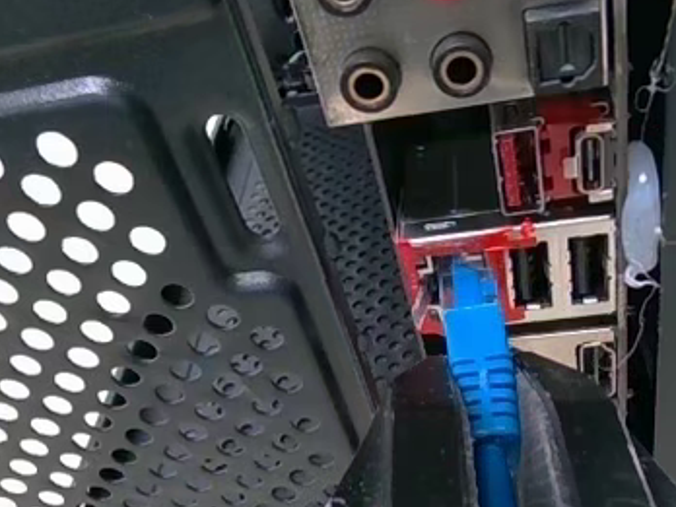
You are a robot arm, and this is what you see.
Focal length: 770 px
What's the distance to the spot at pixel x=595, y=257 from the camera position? 0.112 meters
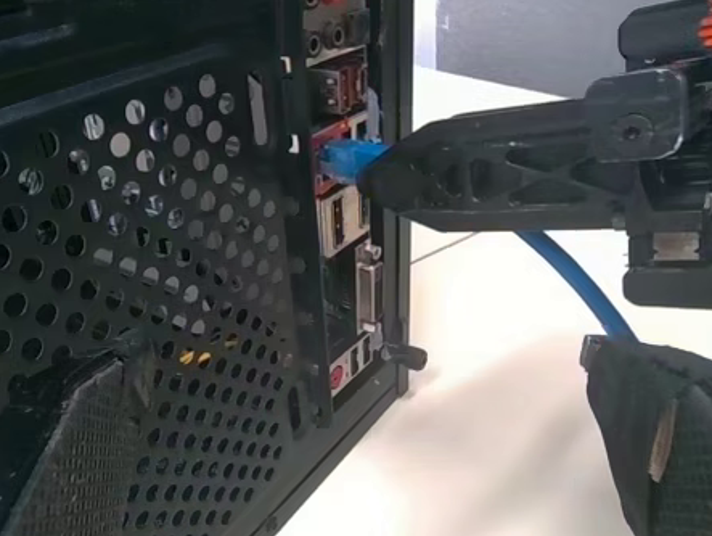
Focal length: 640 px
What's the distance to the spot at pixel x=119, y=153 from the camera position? 0.129 meters
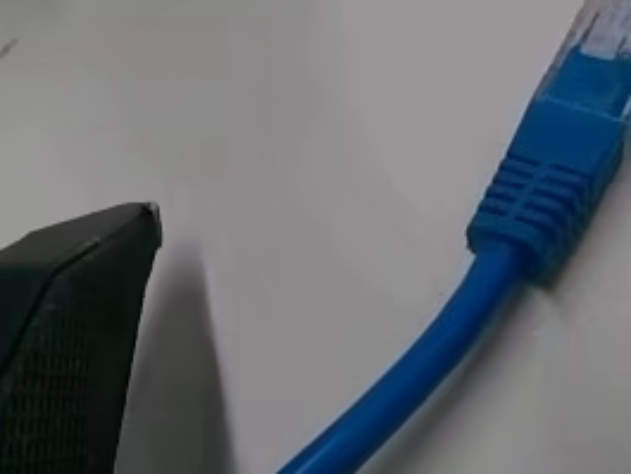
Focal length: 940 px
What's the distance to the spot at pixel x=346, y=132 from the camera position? 0.120 meters
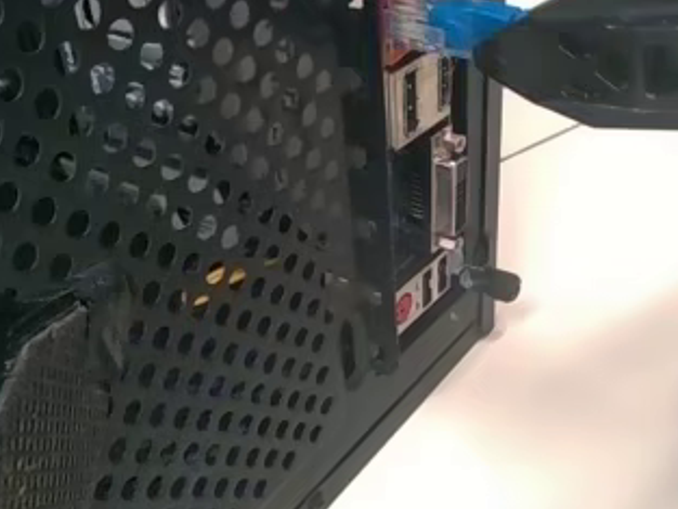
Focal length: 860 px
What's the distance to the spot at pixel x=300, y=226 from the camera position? 0.185 meters
